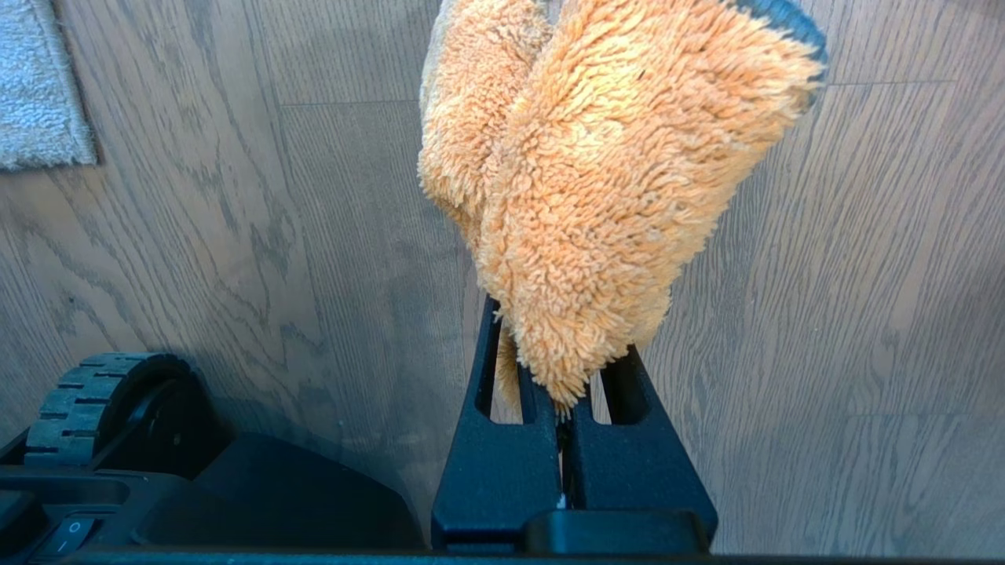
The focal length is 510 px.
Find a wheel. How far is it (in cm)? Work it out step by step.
Position in the image: (92, 402)
Edges: (70, 370), (119, 431)
Size in pixels = sqrt((119 - 70)^2 + (431 - 370)^2) = 78 px
Actual size: about 6.4 cm
Depth = focal length * actual size / size in pixels = 510 * 6.4 / 78 = 41.8 cm
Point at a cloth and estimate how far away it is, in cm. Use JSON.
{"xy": [43, 126], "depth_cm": 37.8}
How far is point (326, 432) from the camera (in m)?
0.521
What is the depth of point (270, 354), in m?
0.483
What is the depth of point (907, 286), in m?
0.445
